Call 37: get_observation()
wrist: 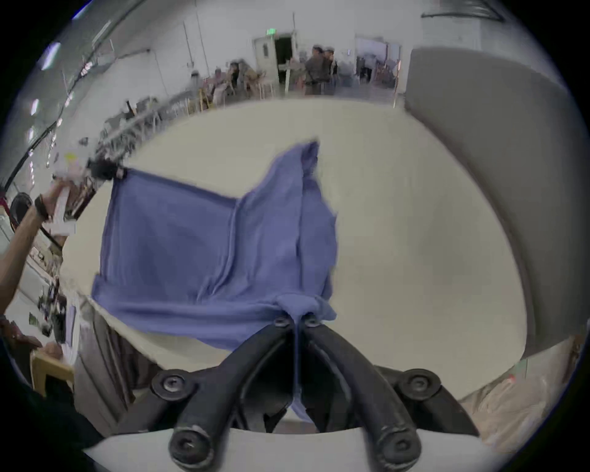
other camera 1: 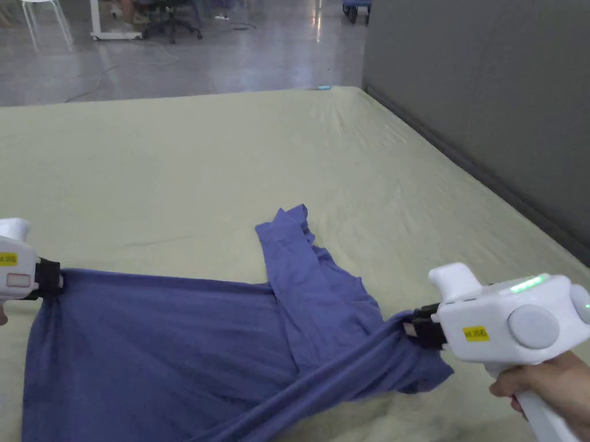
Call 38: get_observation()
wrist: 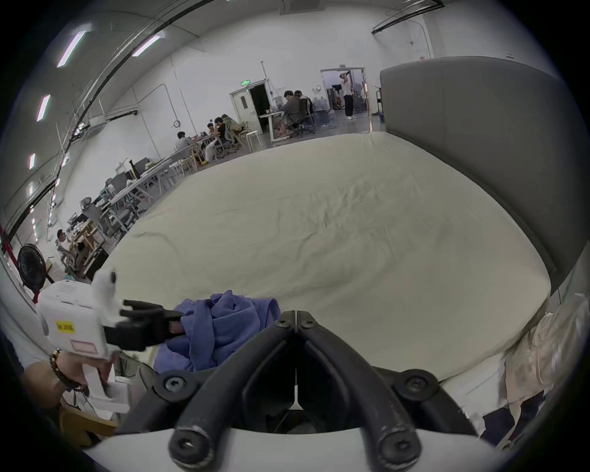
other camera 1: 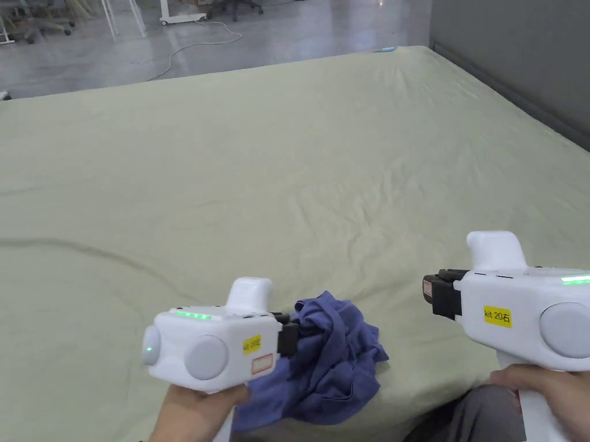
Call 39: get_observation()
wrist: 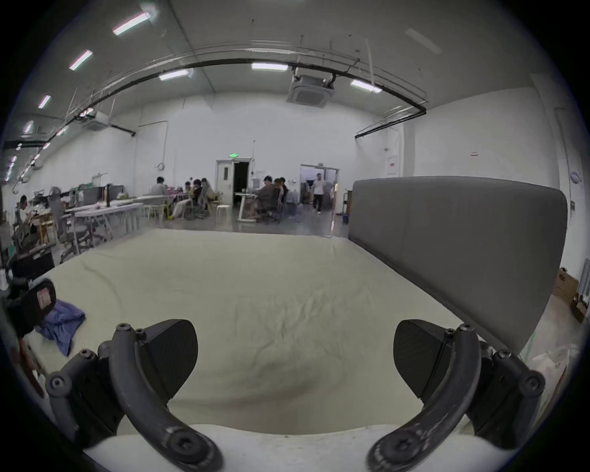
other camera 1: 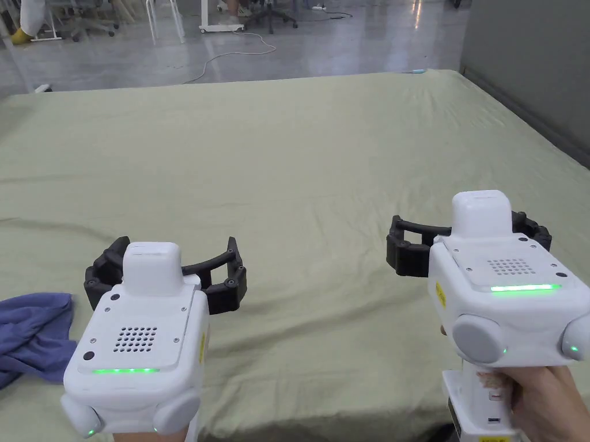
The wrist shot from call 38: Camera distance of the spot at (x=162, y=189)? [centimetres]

130.1 cm.

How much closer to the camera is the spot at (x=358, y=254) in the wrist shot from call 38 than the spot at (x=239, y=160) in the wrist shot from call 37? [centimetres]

14.1 cm.

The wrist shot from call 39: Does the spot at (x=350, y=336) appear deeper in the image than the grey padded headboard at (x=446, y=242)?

Nope.

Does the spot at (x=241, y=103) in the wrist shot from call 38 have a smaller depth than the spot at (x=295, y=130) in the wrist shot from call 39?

Yep.

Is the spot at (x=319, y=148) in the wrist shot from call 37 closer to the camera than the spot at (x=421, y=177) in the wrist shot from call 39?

Yep.

